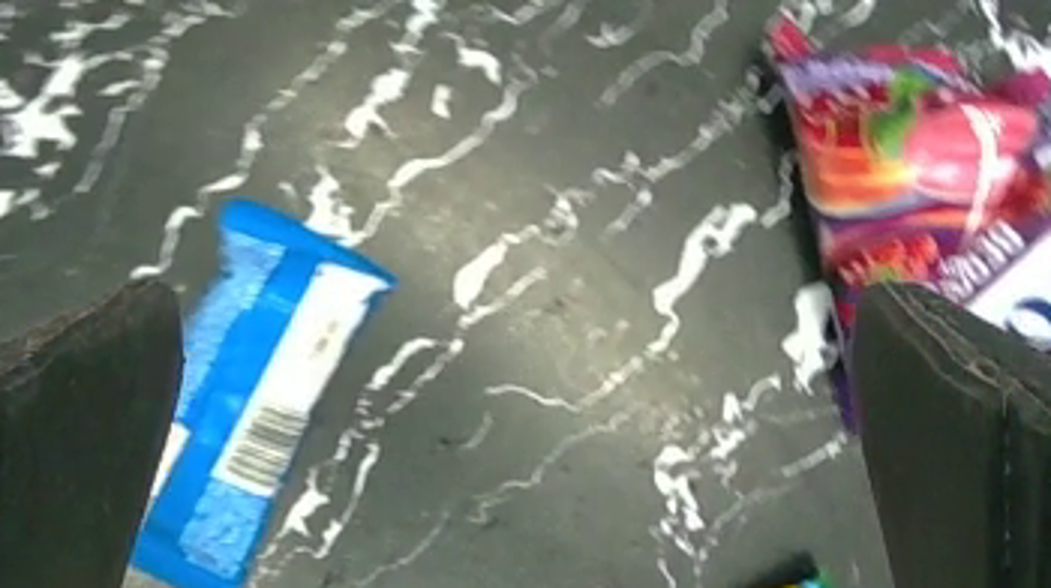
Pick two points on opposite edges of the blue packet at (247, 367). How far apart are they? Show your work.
Actual size ~ 12.7 cm
Edge pixels: (145, 572), (314, 234)
Size in pixels = sqrt((314 - 145)**2 + (572 - 234)**2) = 378 px
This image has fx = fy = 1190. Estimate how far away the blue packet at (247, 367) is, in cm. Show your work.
Distance from the camera = focal length * actual size / size in pixels = 1190 * 12.7 / 378 = 40.0 cm
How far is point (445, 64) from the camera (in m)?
0.432
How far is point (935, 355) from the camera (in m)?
0.120
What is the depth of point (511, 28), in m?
0.437
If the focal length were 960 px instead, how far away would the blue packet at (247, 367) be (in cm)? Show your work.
Distance from the camera = focal length * actual size / size in pixels = 960 * 12.7 / 378 = 32.3 cm
